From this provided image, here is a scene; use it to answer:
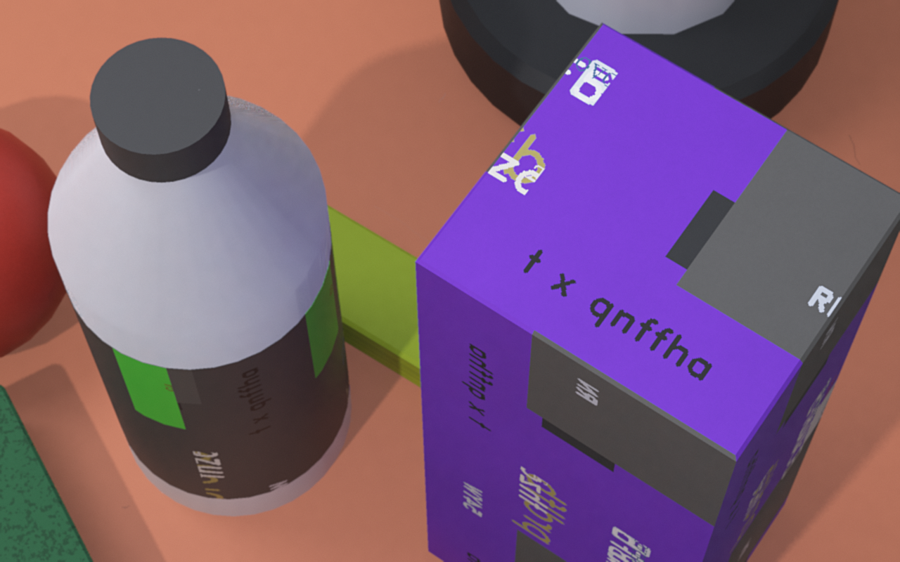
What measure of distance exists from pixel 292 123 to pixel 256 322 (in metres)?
0.180

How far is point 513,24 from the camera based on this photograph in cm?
64.2

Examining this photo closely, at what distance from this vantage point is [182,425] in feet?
1.792

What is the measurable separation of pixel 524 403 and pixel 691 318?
0.051m

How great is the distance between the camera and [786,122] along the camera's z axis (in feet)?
2.188

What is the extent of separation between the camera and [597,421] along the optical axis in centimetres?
44.1

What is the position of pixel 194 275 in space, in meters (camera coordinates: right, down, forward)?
(-0.060, -0.001, 0.485)

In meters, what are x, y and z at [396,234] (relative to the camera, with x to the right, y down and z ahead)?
(-0.017, -0.014, 0.650)

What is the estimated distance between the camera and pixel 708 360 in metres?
0.421

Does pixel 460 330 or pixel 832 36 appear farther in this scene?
pixel 832 36

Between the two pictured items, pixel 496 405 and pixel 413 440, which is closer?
pixel 496 405

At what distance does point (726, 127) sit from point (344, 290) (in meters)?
0.204

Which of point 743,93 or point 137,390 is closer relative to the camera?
point 137,390

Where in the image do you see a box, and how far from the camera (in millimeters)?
(638, 321), 425 millimeters

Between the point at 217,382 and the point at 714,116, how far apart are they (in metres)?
0.150

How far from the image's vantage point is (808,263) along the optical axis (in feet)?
1.412

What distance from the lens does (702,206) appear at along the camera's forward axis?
436mm

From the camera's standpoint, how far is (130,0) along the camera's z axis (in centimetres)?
68.8
